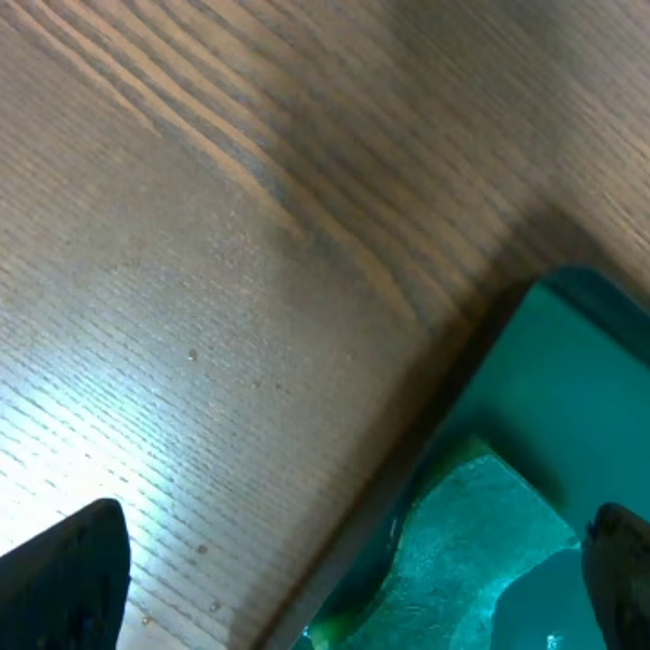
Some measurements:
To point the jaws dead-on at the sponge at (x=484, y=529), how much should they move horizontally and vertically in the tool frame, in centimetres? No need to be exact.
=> Go 6 cm to the right and 12 cm down.
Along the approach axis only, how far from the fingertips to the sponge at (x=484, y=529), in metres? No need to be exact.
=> 0.12 m in the pointing direction.
